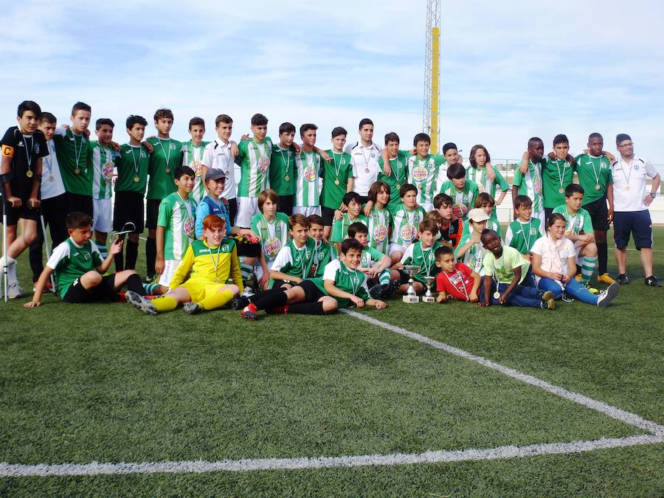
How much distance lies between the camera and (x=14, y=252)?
258 inches

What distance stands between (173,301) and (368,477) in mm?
3816

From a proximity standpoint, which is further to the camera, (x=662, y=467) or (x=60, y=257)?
(x=60, y=257)

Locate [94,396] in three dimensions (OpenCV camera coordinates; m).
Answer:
(-1.35, 0.84, 3.41)

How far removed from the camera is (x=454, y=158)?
9.07 meters

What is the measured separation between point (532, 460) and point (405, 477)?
1.96 ft

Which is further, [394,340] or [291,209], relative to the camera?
[291,209]

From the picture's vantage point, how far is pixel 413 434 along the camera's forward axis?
290 cm

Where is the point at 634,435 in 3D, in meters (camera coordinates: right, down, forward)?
(1.47, 0.91, 2.91)

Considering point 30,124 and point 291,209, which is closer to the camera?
point 30,124

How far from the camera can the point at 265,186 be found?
26.4 feet

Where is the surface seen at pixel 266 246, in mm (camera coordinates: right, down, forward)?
(-789, -36, 7250)

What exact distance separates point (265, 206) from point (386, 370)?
365 cm

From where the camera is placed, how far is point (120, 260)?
27.5ft

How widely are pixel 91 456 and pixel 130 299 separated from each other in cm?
326

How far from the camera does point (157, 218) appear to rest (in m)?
7.82

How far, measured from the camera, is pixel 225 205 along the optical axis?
23.3 feet

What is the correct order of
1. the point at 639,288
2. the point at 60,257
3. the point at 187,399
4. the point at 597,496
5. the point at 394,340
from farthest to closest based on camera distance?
the point at 639,288, the point at 60,257, the point at 394,340, the point at 187,399, the point at 597,496

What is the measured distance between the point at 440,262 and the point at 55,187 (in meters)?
4.48

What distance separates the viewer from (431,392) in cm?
354

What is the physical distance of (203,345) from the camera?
459 cm

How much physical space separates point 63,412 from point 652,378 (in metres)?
3.55

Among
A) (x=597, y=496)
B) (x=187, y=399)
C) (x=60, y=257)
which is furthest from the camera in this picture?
(x=60, y=257)
